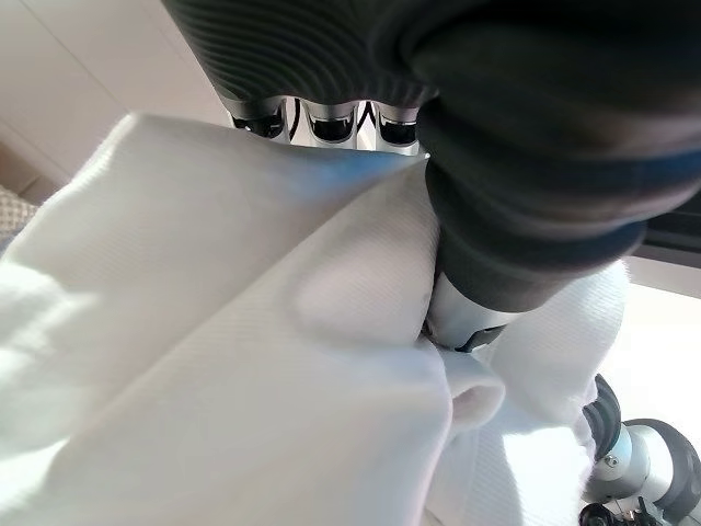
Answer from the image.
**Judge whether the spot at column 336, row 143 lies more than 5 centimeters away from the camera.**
Yes.

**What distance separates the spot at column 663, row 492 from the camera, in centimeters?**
26.2 centimeters.

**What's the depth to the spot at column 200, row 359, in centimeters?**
Estimated at 9.2 centimeters.

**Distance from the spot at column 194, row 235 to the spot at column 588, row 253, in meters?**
Straight line: 0.098 meters.

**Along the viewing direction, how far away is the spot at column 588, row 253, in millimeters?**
Depth: 63 millimeters.

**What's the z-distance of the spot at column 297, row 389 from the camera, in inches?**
Around 3.5 inches.

